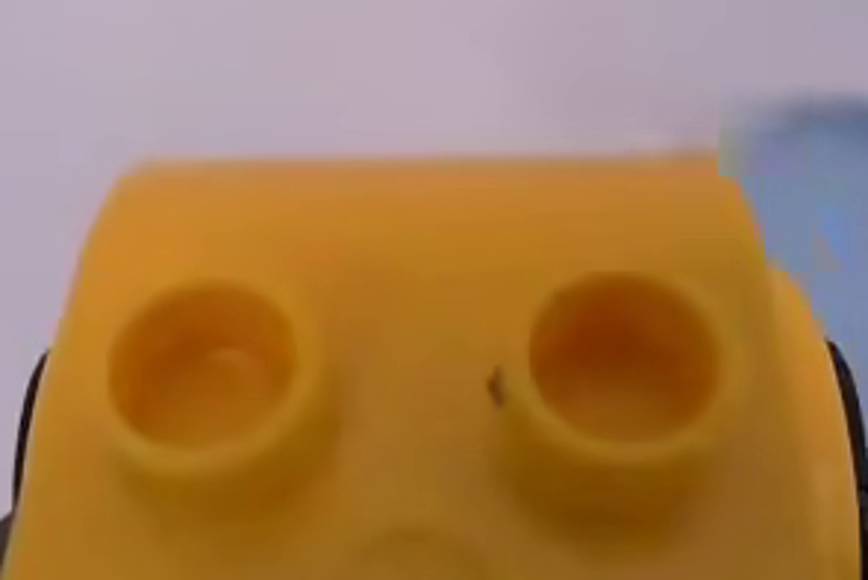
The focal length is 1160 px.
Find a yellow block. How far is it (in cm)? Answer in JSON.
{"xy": [439, 510], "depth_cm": 6.0}
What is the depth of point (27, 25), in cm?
23.0
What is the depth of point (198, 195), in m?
0.074
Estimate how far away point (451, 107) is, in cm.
24.8
